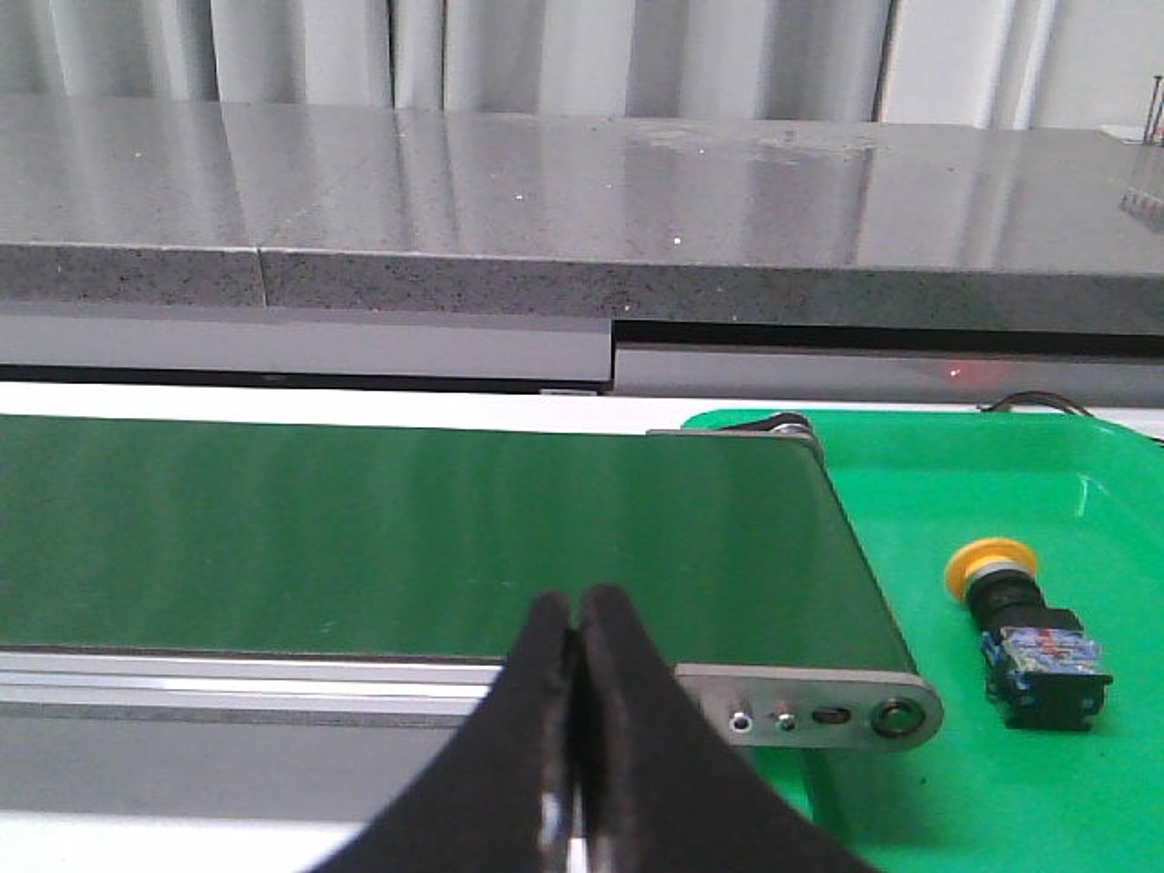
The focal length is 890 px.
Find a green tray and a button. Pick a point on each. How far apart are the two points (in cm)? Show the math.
Green tray: at (1019, 493), depth ≈ 49.8 cm
Button: at (1023, 624), depth ≈ 34.7 cm
Offset in the image plane ≈ 8.2 cm
Depth offset = 49.8 - 34.7 = 15.1 cm
Distance = √(offset in the image plane² + depth offset²) = √(8.2² + 15.1²) = 17.2 cm
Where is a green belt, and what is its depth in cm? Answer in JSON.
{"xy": [421, 535], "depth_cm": 32.8}
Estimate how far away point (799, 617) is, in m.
0.291
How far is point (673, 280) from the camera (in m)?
0.565
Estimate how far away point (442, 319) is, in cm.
58.7
